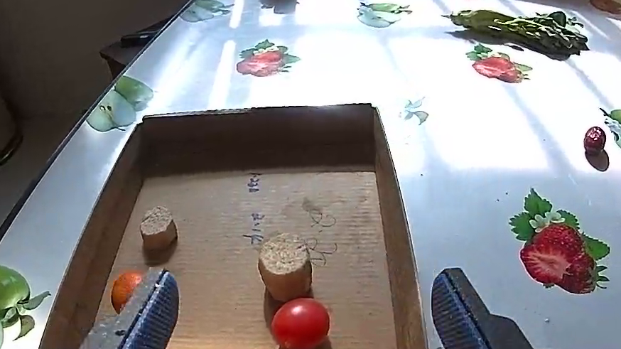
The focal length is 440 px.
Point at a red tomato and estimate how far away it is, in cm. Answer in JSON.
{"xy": [301, 325], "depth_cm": 21.3}
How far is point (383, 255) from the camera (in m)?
0.274
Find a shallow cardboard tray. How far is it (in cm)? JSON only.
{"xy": [313, 174], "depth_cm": 33.5}
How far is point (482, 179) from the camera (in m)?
0.319
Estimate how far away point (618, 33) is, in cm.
51.1
